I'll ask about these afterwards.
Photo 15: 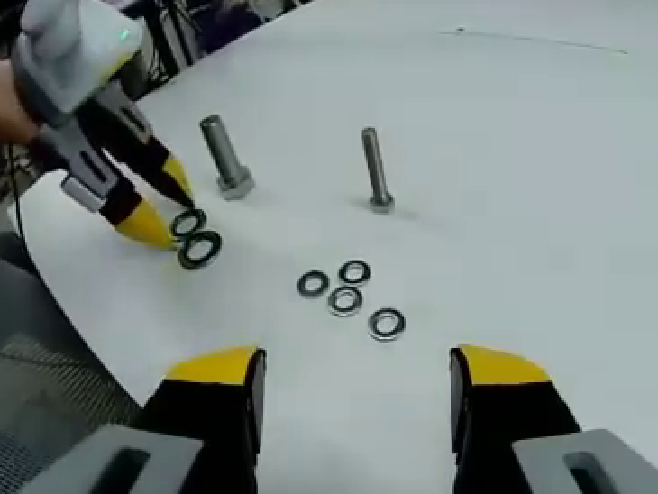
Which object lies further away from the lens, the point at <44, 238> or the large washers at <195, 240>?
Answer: the point at <44, 238>
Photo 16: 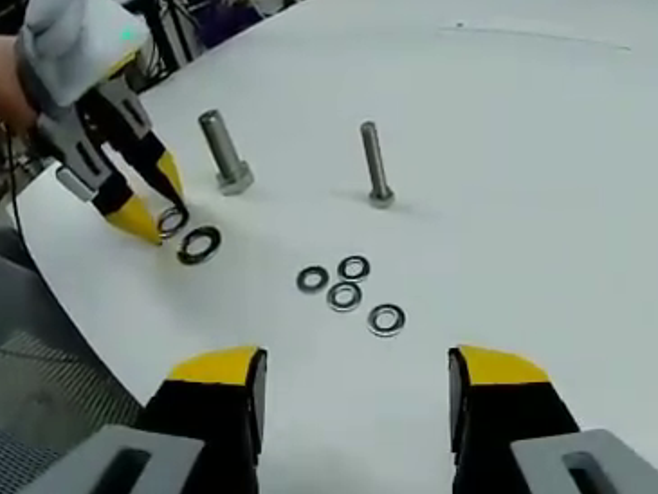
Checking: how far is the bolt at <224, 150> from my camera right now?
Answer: ~29 cm
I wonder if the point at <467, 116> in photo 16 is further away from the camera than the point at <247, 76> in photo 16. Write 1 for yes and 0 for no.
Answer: 0
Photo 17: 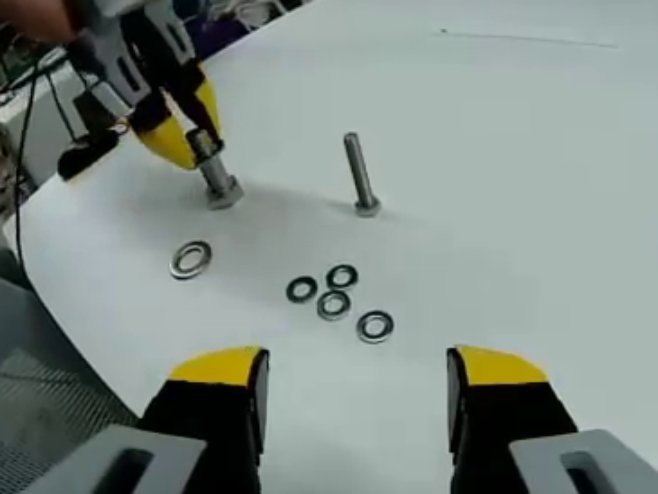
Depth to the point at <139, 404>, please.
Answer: ~20 cm
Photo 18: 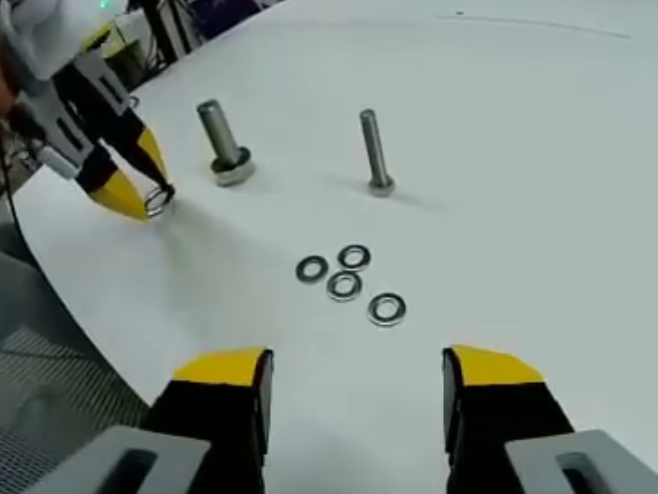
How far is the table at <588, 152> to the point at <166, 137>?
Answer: ~42 cm
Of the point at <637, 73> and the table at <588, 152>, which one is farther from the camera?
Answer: the point at <637, 73>
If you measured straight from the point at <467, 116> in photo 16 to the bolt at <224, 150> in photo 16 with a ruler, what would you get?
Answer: ~21 cm
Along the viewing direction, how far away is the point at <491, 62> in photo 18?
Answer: ~34 cm
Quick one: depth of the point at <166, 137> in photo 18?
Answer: ~40 cm
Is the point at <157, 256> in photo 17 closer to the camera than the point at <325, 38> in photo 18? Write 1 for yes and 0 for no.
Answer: 1
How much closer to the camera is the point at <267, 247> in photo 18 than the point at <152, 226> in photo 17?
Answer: 7 cm
